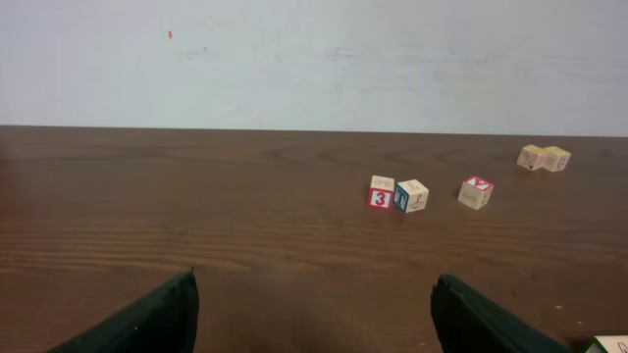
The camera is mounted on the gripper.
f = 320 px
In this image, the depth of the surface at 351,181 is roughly 18 in.
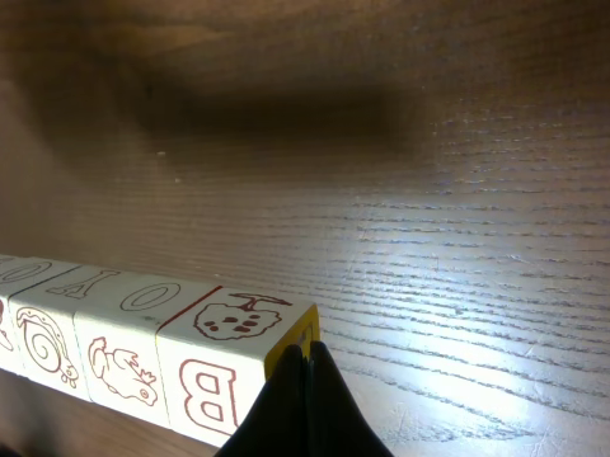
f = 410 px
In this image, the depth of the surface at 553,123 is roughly 6 in.
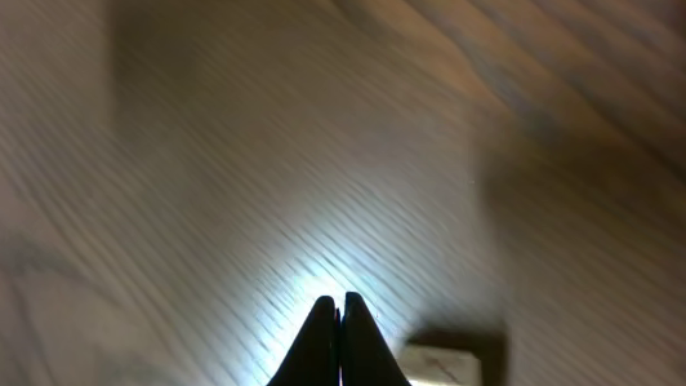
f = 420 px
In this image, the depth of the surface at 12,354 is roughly 9 in.
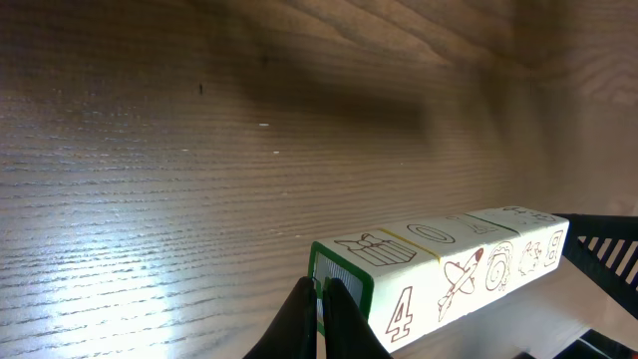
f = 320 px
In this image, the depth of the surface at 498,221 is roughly 6 in.
